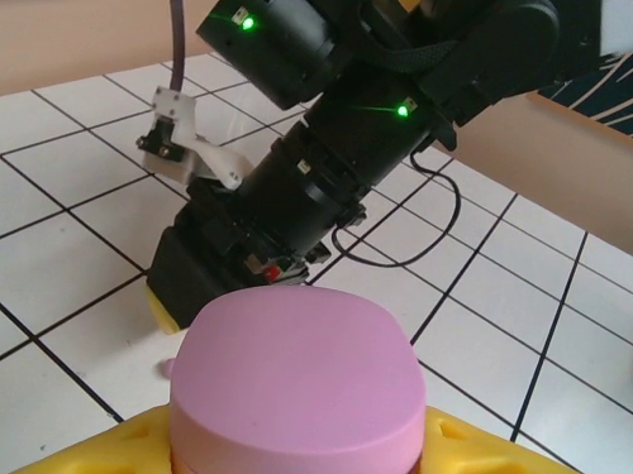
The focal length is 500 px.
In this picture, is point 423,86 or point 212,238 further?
point 212,238

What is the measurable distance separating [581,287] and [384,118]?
0.433m

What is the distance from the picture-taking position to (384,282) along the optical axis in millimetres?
479

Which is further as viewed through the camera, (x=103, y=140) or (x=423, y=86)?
(x=103, y=140)

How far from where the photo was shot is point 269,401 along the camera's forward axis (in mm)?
65

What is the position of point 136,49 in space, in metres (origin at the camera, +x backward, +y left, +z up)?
(-0.678, 0.248, 0.257)

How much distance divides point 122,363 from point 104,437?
11.10 inches

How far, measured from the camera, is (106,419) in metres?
0.296

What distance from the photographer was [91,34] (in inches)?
23.75

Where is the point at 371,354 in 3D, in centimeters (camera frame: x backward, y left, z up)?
(-7.7, -0.8, -1.8)

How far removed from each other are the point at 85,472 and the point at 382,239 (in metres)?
0.478

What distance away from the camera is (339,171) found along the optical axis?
0.264 metres

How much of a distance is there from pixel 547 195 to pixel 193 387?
0.780 metres

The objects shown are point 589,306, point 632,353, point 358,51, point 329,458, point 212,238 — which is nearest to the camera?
point 329,458

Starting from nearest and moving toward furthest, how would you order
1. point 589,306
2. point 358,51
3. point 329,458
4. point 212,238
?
point 329,458, point 358,51, point 212,238, point 589,306

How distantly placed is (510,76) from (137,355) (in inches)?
11.05

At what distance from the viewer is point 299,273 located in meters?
0.300

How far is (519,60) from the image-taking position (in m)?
0.215

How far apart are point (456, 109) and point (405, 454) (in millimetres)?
197

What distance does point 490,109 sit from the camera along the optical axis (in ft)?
2.462

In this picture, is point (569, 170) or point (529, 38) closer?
point (529, 38)

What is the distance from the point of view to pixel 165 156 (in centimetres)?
29.5

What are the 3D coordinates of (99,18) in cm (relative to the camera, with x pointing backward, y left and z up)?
(-60.0, 26.6, 26.8)
